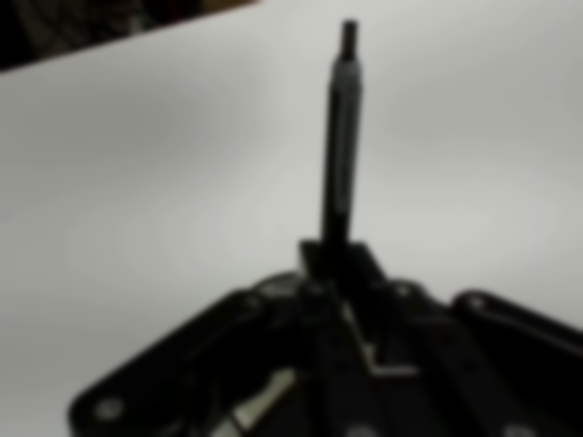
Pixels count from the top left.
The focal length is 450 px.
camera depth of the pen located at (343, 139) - 6 inches
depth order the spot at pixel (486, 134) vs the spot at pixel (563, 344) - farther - the spot at pixel (486, 134)
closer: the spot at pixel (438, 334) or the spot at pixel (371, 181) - the spot at pixel (438, 334)
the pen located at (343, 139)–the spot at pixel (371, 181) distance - 10 inches
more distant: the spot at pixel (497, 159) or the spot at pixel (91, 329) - the spot at pixel (497, 159)
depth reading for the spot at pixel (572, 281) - 14 inches
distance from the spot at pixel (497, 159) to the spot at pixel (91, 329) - 14 inches
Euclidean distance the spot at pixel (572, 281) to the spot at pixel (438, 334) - 13 inches
